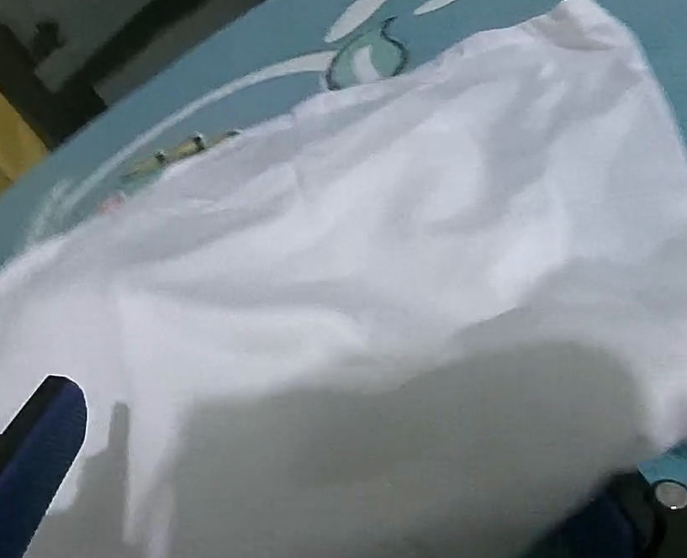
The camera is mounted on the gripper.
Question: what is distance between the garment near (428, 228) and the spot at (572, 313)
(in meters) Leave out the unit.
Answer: 0.050

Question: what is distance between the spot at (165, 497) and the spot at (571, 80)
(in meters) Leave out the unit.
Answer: 0.180

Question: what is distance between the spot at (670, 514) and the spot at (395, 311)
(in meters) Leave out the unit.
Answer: 0.080

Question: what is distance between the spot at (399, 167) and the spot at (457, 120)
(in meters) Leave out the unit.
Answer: 0.029

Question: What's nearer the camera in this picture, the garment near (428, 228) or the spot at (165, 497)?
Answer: spot at (165, 497)

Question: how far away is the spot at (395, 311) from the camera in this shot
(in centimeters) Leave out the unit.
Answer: 12.8

